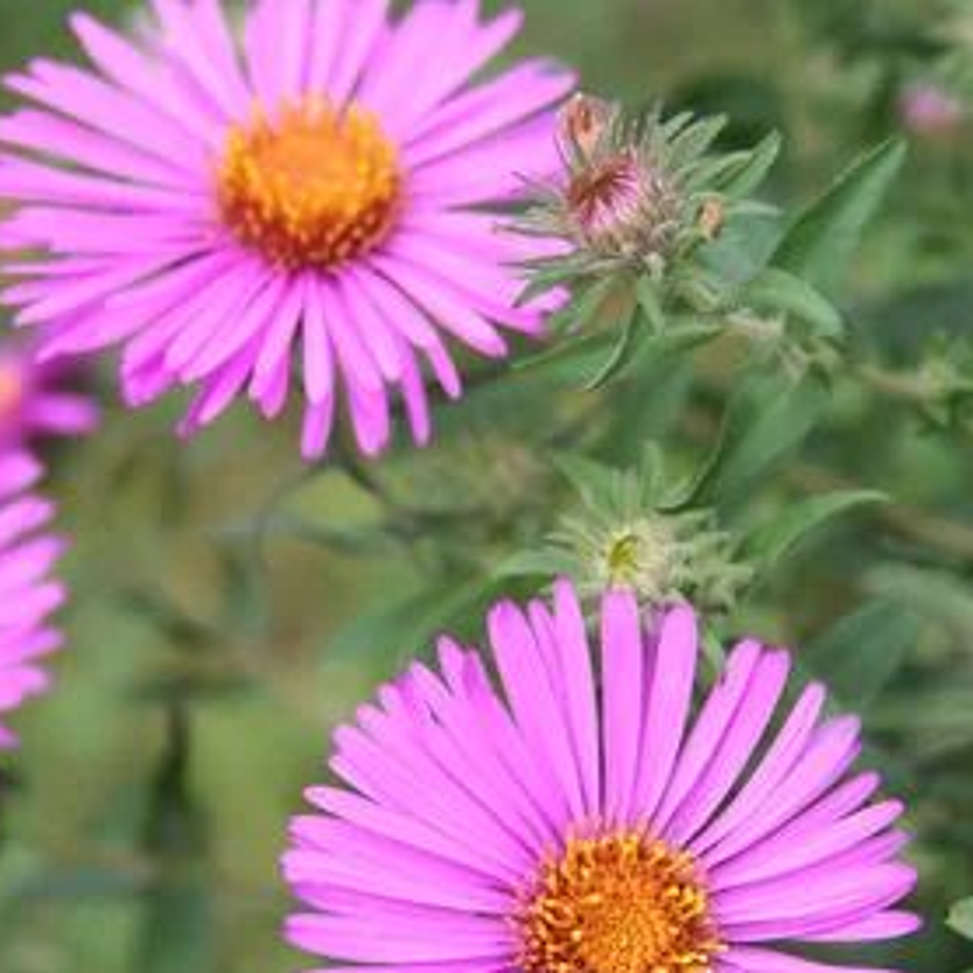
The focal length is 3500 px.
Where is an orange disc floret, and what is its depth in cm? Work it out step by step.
Position in the image: (617, 929)
Endpoints: (519, 967), (705, 894)
Size in the image = √((705 − 519)² + (967 − 894)²) = 200 px
Actual size ≈ 1.3 cm
Depth = focal length × actual size ÷ size in the image = 3500 × 1.3 ÷ 200 = 22.8 cm
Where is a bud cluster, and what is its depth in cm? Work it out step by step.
Position in the image: (631, 204)
Endpoints: (526, 292), (722, 124)
Size in the image = √((722 − 526)² + (292 − 124)²) = 258 px
Actual size ≈ 1.6 cm
Depth = focal length × actual size ÷ size in the image = 3500 × 1.6 ÷ 258 = 21.7 cm
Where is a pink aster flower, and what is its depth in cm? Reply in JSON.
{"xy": [600, 918], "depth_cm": 22.8}
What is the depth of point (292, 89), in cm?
25.3
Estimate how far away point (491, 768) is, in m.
0.227
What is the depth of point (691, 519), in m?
0.226
